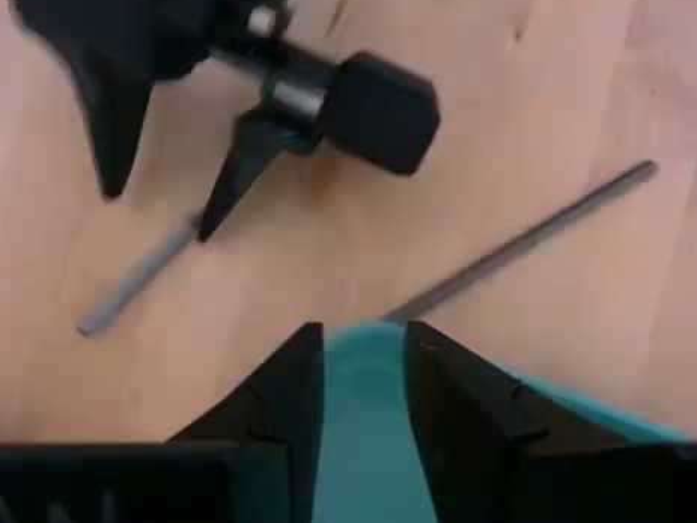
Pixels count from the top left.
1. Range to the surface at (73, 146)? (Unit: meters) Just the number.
0.237
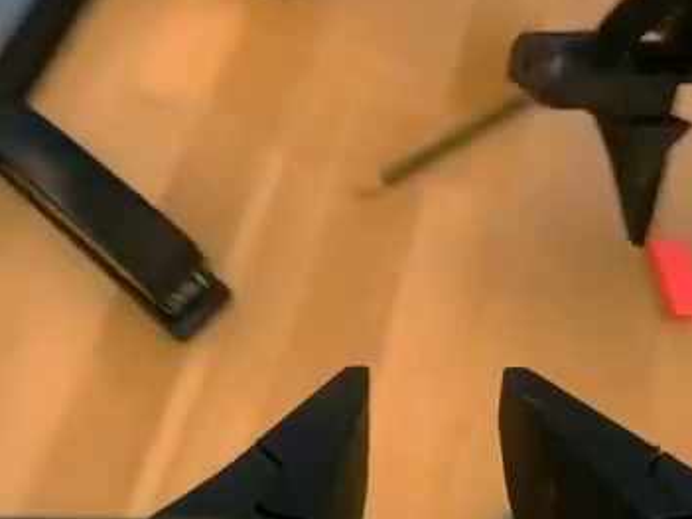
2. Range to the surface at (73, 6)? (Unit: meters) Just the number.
0.421
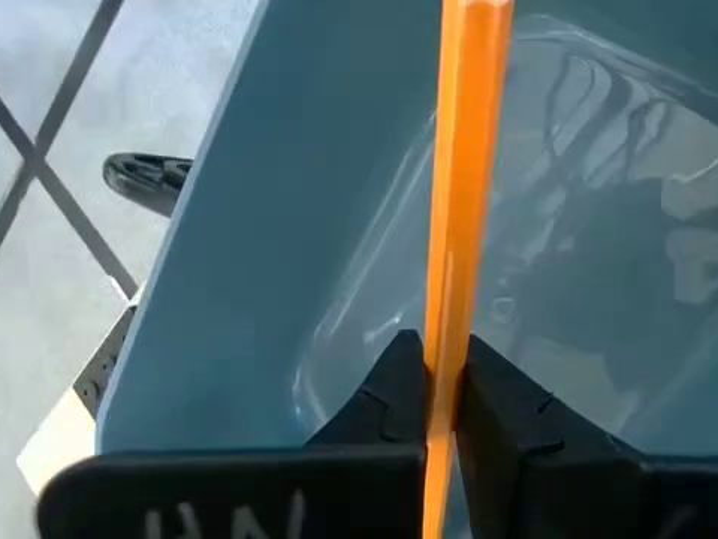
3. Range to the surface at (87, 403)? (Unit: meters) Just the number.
0.269
